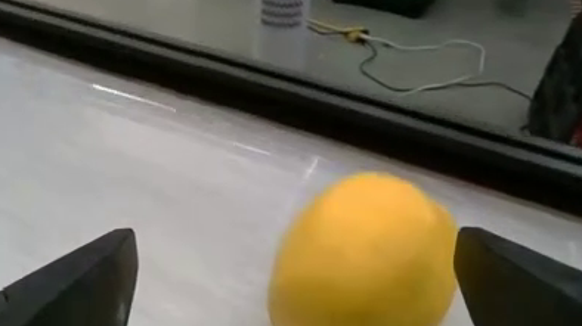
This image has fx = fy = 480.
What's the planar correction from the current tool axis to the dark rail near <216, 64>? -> 3.1 centimeters left and 1.8 centimeters up.
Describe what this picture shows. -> A rounded yellow object sits on a shiny pale surface between two dark gripper fingers, with a dark edge and some loose cables behind it.
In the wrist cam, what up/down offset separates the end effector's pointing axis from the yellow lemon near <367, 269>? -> It's 1.3 centimeters down.
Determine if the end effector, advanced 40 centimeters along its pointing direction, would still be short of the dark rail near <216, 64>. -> No
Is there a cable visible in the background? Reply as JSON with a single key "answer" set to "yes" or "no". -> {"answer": "yes"}
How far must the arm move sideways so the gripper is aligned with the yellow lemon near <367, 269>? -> It's 1.9 centimeters right.
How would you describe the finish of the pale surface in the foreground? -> Smooth and glossy, with light reflections
